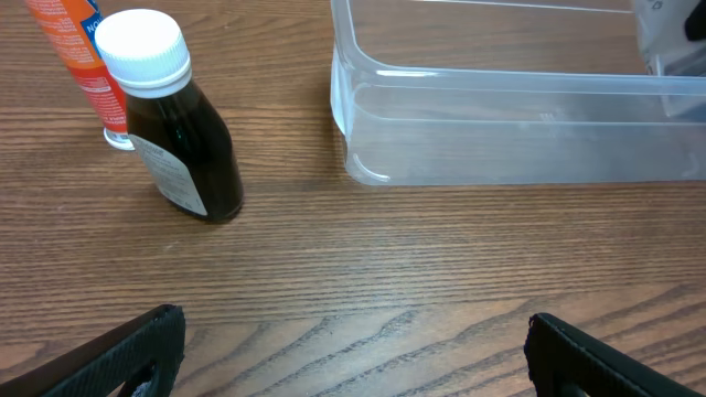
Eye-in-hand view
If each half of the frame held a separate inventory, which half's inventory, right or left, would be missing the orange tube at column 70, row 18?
Right.
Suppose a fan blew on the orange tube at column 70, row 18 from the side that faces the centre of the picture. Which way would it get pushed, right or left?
Left.
